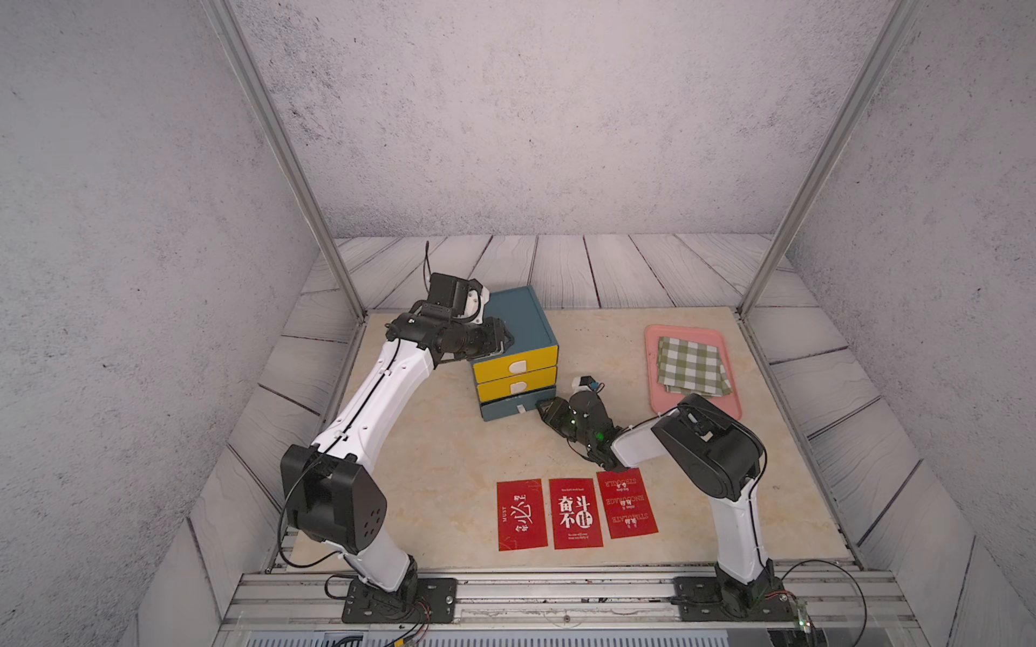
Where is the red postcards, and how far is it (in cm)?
(627, 508), 85.6 cm
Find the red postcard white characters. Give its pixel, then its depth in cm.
(574, 514), 84.8 cm
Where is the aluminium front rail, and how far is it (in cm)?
(284, 601), 75.9 cm
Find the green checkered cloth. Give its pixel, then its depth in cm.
(685, 367), 108.1 cm
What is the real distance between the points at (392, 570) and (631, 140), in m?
0.942
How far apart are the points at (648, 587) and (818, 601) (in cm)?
31.1
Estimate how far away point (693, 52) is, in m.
0.775
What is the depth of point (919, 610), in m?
0.720
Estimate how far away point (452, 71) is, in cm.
80.0
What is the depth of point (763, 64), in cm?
78.9
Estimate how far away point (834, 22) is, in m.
0.740
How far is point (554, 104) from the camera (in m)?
0.841
